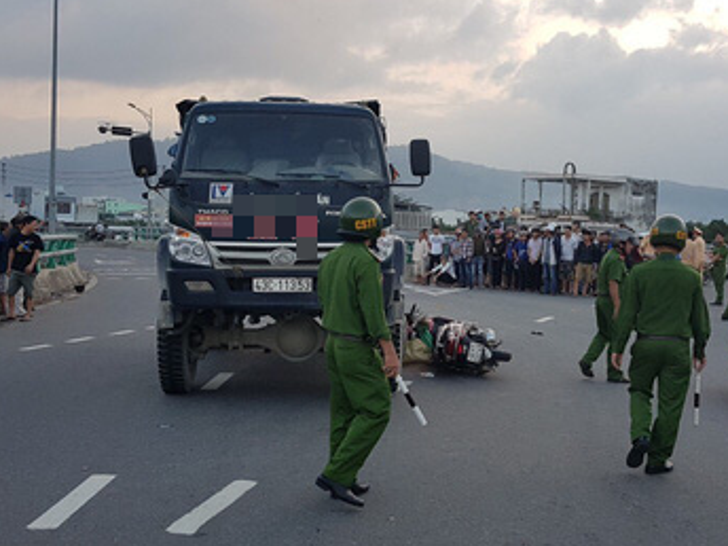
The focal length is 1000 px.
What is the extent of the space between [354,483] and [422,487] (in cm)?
59

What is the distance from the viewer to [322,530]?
17.8 ft

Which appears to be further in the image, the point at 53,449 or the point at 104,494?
the point at 53,449

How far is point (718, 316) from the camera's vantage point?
20839 millimetres

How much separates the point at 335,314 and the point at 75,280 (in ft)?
64.3

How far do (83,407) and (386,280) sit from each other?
2.87 meters

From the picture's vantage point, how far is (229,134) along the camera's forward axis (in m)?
9.65

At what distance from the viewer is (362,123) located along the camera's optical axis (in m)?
9.90

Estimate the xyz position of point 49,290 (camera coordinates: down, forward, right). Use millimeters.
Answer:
(381, 22087, -6841)

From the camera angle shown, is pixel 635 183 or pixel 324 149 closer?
pixel 324 149

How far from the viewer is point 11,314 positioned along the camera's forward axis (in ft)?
54.4

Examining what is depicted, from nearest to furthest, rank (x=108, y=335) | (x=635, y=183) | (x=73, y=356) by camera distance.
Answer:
(x=73, y=356), (x=108, y=335), (x=635, y=183)

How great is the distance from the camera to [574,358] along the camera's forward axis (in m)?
13.2

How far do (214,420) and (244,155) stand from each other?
2599 millimetres

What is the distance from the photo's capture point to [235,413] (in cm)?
875

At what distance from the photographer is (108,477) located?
645 cm

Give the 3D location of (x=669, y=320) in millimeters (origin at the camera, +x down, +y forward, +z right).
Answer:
(326, 6793, 2097)

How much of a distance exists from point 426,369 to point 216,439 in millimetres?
4530

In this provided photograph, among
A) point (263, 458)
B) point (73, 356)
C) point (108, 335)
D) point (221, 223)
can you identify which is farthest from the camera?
point (108, 335)

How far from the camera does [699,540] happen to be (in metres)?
5.37

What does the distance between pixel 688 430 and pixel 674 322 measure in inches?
81.4

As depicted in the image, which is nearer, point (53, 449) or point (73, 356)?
point (53, 449)

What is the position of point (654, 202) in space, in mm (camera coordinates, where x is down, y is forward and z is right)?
(-4107, 57161, 16849)
